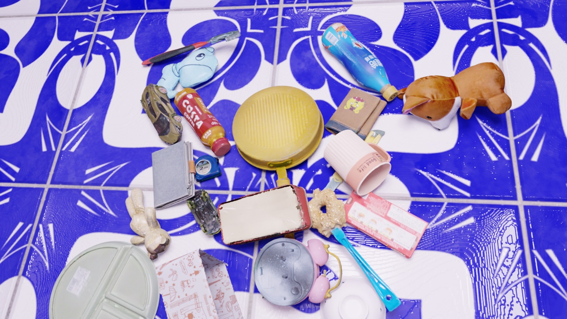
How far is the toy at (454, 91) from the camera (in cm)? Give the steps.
Edge pixels: (402, 111), (504, 84)
Physical size: about 21.4 cm
Size in pixels = sqrt((504 - 402)^2 + (111 - 84)^2) = 106 px
Focal length: about 410 px
Distance from the camera = focal length * physical size / size in pixels = 410 * 21.4 / 106 = 82.8 cm
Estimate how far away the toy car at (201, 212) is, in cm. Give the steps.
Edge pixels: (195, 192), (217, 233)
Physical size: about 9.6 cm
Size in pixels = sqrt((217 - 195)^2 + (233 - 192)^2) = 47 px
Distance from the camera = focal length * physical size / size in pixels = 410 * 9.6 / 47 = 83.7 cm
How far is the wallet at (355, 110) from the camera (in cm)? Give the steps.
Edge pixels: (360, 89), (333, 134)
Physical size: about 11.1 cm
Size in pixels = sqrt((360 - 333)^2 + (134 - 89)^2) = 52 px
Distance from the camera = focal length * physical size / size in pixels = 410 * 11.1 / 52 = 87.5 cm
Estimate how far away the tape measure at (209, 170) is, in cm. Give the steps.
Edge pixels: (205, 155), (205, 180)
Physical size: about 5.6 cm
Size in pixels = 180 - 155 = 25 px
Distance from the camera = focal length * physical size / size in pixels = 410 * 5.6 / 25 = 91.8 cm
